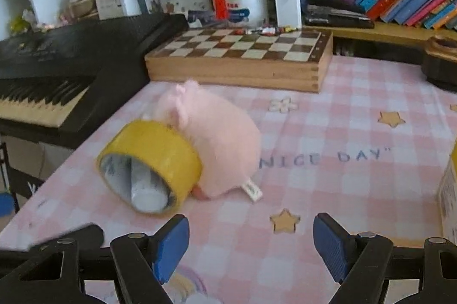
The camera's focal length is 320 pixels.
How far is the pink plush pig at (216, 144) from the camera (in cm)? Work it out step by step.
Physical span ≈ 10.5 cm
Endpoints: (184, 83), (239, 186)
Span in the image = sqrt((239 - 184)^2 + (186 - 83)^2) = 117 px
Distance from the camera = focal length * physical span / span in the image = 320 * 10.5 / 117 = 28.7 cm
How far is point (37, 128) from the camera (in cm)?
45.5
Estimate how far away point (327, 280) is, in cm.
22.1
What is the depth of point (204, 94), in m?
0.27
